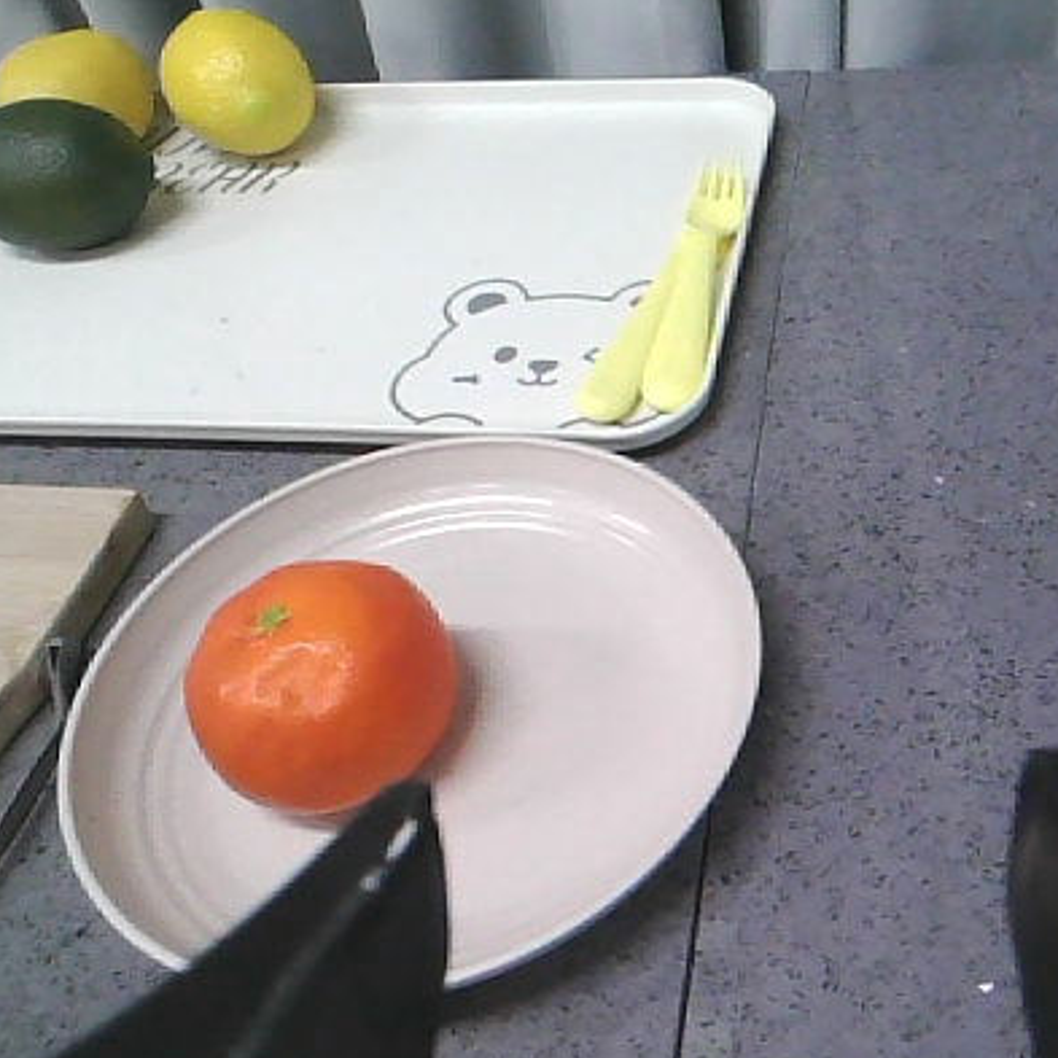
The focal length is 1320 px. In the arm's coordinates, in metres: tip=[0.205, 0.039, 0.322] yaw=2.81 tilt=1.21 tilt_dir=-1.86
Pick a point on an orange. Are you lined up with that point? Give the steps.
Orange: pixel (321, 674)
Where the gripper would land if lowered straight down: below the image
Offset right in the image ≈ -0.128 m
Offset up in the image ≈ 0.164 m
Image right, in the arm's axes = (cos(yaw), sin(yaw)) = (cos(2.81), sin(2.81)) = (-0.946, 0.326)
Image up, in the arm's axes = (-sin(yaw), cos(yaw)) = (-0.326, -0.946)
Move = offset right · image right + offset up · image up = -0.128 · (-0.946, 0.326) + 0.164 · (-0.326, -0.946) = (0.068, -0.197) m
Goal = tip + move = (0.205, 0.039) + (0.068, -0.197) = (0.273, -0.158) m
Distance to move = √(0.068² + (-0.197)²) = 0.208 m
Lined up (within 0.02 m)? 0.208 ≥ 0.02, so no
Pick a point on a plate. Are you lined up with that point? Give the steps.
Plate: pixel (590, 588)
Where the gripper would land if lowered straight down: below the image
Offset right in the image ≈ -0.073 m
Offset up in the image ≈ 0.235 m
Image right, in the arm's axes = (cos(yaw), sin(yaw)) = (cos(2.81), sin(2.81)) = (-0.946, 0.326)
Image up, in the arm's axes = (-sin(yaw), cos(yaw)) = (-0.326, -0.946)
Move = offset right · image right + offset up · image up = -0.073 · (-0.946, 0.326) + 0.235 · (-0.326, -0.946) = (-0.008, -0.246) m
Goal = tip + move = (0.205, 0.039) + (-0.008, -0.246) = (0.197, -0.207) m
Distance to move = √((-0.008)² + (-0.246)²) = 0.246 m
Lined up (within 0.02 m)? 0.246 ≥ 0.02, so no
